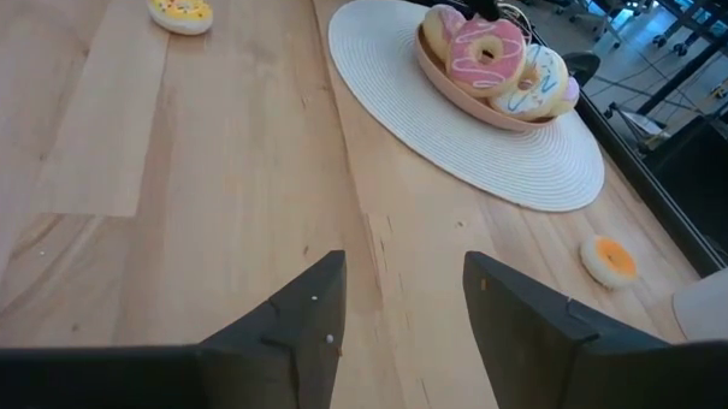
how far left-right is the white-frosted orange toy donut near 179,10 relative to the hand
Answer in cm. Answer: Left by 16.7 cm.
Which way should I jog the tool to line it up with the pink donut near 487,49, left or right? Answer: Right.
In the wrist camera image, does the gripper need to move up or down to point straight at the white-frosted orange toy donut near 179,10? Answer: Up.
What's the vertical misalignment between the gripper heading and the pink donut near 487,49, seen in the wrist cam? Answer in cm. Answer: Up by 6.1 cm.
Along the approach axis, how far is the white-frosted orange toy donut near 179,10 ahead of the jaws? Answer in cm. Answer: 25.2 cm.
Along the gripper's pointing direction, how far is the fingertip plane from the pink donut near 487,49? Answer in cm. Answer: 34.1 cm.
